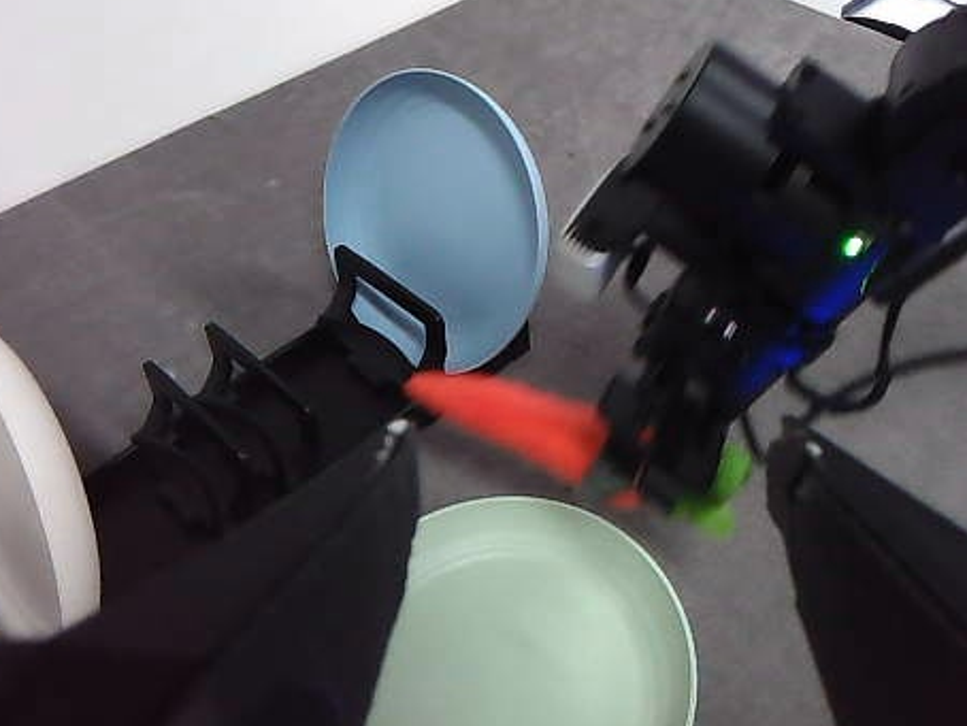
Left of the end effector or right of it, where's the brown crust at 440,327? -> Not in the image
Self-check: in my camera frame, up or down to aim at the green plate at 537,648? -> Down
